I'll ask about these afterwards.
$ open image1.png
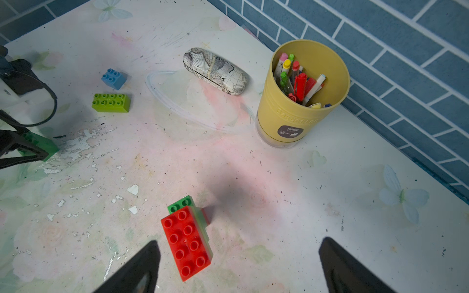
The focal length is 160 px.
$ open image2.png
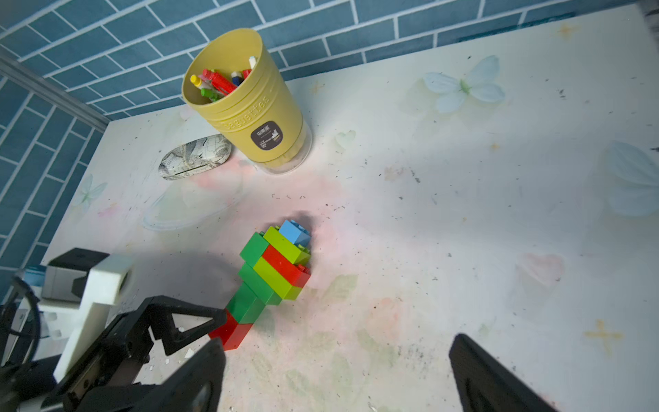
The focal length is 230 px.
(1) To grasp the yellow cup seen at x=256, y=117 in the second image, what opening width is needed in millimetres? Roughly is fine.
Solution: 110 mm
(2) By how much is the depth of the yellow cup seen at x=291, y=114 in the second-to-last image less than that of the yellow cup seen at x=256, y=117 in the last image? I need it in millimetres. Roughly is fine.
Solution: 51 mm
